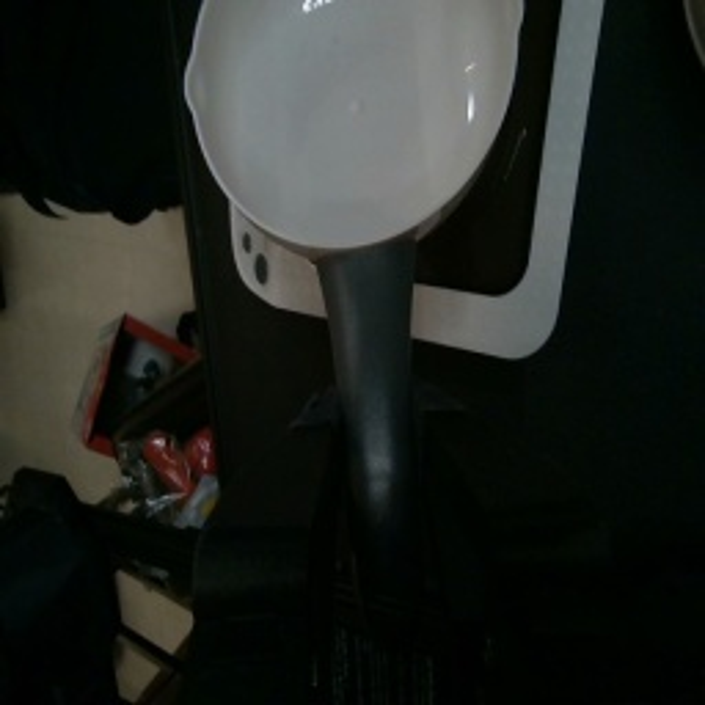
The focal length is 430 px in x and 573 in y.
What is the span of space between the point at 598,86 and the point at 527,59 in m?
0.03

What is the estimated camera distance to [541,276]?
0.19 meters

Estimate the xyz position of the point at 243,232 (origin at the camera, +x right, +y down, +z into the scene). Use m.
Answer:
(-0.067, -0.056, 0.267)

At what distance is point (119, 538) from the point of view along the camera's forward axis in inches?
16.18

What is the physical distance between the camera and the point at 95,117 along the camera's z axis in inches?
21.06

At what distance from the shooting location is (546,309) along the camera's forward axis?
0.19 meters

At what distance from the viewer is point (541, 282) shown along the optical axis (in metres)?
0.19

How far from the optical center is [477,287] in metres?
0.20

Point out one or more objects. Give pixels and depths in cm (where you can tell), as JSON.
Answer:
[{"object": "white stove", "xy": [541, 254], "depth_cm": 18.6}, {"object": "pan", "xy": [353, 106]}]

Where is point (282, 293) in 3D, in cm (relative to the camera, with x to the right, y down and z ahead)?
(-4.2, -2.7, 25.8)

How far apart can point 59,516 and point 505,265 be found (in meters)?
0.44

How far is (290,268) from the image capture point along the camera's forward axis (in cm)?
25.3

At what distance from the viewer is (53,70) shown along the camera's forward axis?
0.52 meters
